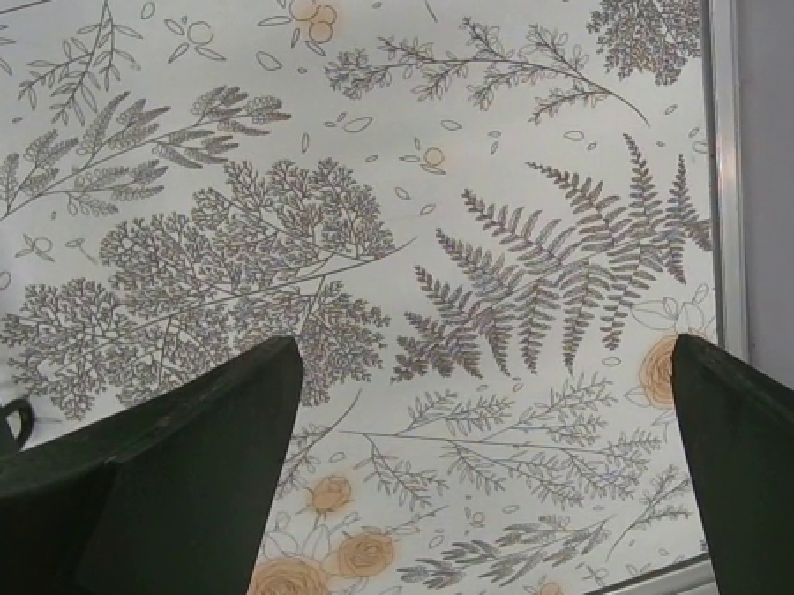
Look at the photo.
Depth-wise, along the approach, the white cloth at (279, 184) lies in front of the fingers by 11.2 centimetres.
The horizontal offset in the image from the tool tip to the white cloth at (279, 184) is 8.0 centimetres left.
